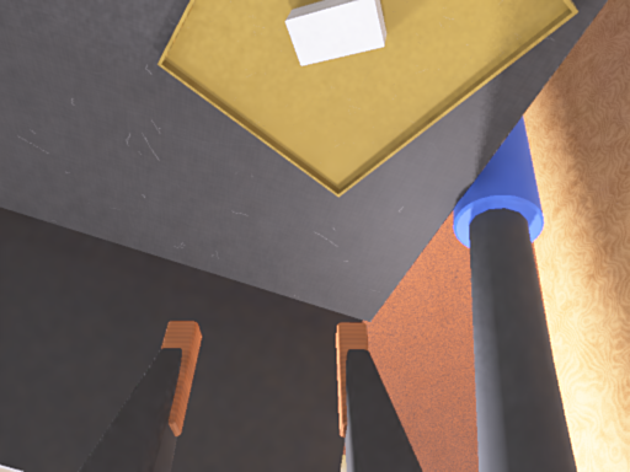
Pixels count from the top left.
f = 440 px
how far away is the block at x=336, y=28 from the camera in this shot
Report lengths in cm.
Answer: Estimated at 34.1 centimeters.
Point x=565, y=333 farther than the tray at x=356, y=91 by (cm)?
Answer: Roughly 34.6 centimeters.
i need the depth for point x=549, y=240
Report lengths in cm.
Answer: It's 87.9 centimeters away.
Camera-to-point x=332, y=272 range (cm)?
Answer: 61.8 centimeters, roughly.
